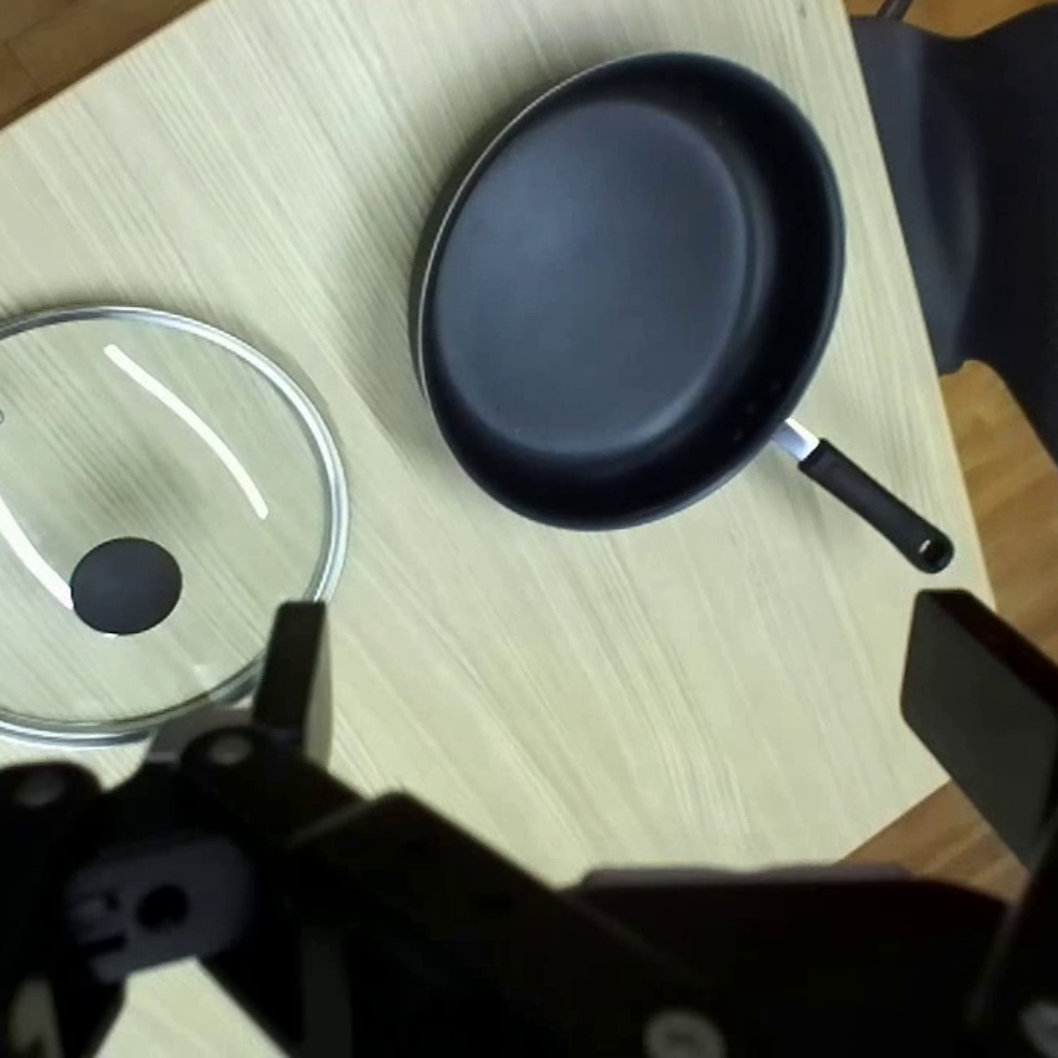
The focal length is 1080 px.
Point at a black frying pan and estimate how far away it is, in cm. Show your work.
Location: (632, 252)
Edge pixels: (438, 424), (836, 296)
Size in the image = √((836 − 438)² + (424 − 296)²) = 418 px
Physical size ≈ 26.6 cm
Depth = focal length × physical size / size in the image = 1080 × 26.6 / 418 = 68.7 cm
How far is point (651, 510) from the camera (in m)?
0.695
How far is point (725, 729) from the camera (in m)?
0.882
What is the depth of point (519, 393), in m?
0.675
